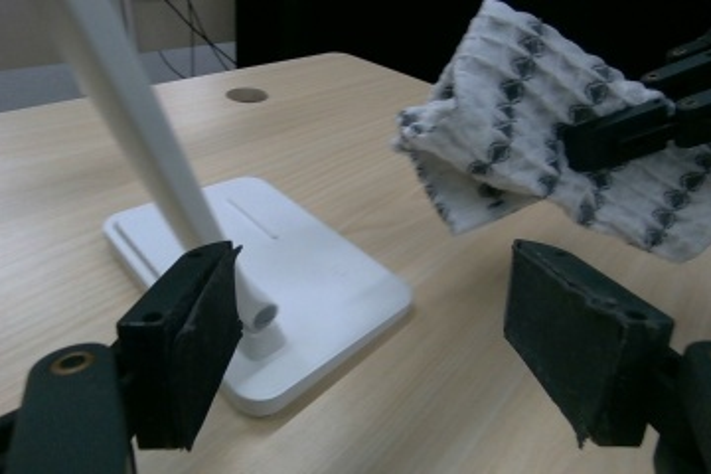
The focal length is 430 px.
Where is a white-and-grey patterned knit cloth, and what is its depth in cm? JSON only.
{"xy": [522, 85], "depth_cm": 20.6}
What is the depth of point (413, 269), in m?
0.294
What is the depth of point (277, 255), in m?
0.266
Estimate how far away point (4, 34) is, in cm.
126.4
